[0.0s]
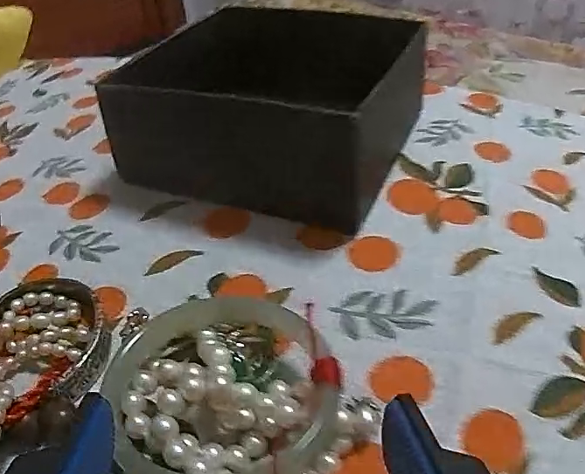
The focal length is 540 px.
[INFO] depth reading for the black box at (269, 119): 8.1 inches.
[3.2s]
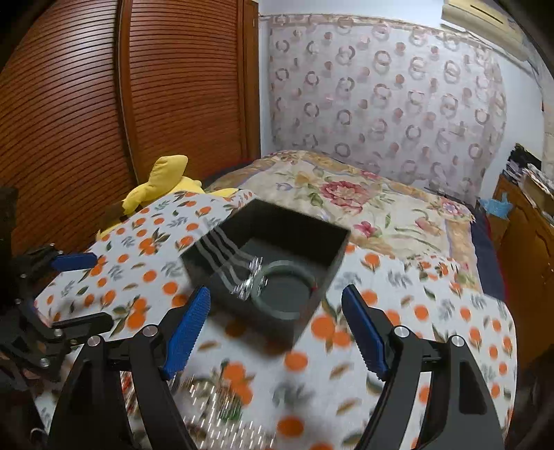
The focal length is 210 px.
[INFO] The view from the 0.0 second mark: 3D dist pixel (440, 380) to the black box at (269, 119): 4.5 inches.
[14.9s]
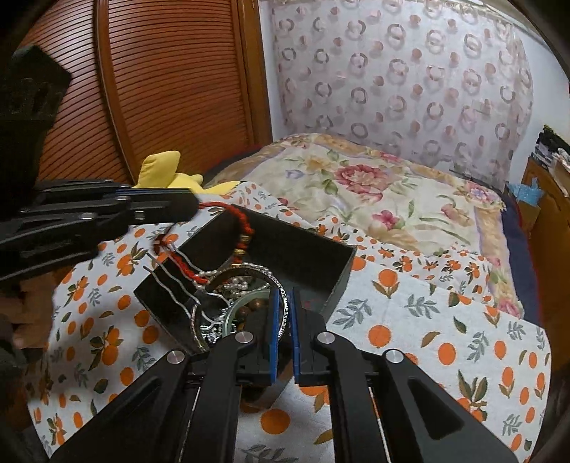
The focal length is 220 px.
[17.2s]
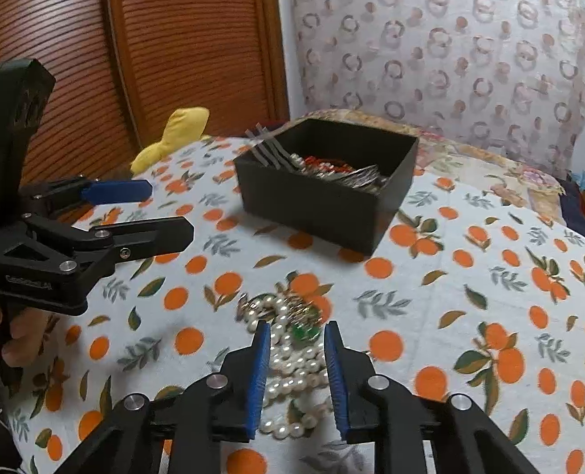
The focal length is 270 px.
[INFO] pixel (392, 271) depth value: 7.4 inches.
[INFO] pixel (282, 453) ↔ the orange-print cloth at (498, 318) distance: 6.4 inches.
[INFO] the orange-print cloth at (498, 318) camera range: 5.7 inches.
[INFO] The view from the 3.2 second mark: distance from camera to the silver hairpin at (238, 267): 9.2 inches.
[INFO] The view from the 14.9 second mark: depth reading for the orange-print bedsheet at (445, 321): 6.1 inches.
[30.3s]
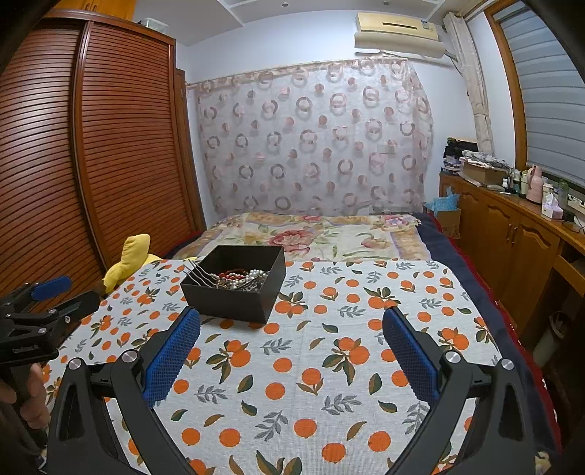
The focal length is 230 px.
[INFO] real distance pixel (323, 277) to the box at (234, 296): 6.4 inches.
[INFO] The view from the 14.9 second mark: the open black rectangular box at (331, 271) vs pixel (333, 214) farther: Pixel (333, 214).
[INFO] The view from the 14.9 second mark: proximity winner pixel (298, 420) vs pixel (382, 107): Pixel (298, 420).
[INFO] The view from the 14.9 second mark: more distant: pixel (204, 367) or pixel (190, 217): Pixel (190, 217).
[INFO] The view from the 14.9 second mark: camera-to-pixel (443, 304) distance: 6.5 inches.
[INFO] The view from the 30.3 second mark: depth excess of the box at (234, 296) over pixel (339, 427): 5.0 inches.
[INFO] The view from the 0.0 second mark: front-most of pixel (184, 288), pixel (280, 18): Pixel (184, 288).
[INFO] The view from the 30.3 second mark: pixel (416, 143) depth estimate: 67.3 inches.
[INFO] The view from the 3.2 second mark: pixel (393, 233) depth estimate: 29.8 inches.
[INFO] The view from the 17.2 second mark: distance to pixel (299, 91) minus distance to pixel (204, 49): 51.5 inches.
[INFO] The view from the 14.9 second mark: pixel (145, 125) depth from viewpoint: 24.4 inches.
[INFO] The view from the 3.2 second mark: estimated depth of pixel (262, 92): 73.5 inches.
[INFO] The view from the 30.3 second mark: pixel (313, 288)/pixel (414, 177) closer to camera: Pixel (313, 288).
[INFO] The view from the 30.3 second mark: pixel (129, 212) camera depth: 33.5 inches.
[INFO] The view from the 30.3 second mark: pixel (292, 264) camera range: 17.0 inches.
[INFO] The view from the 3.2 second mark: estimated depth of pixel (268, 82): 70.5 inches.
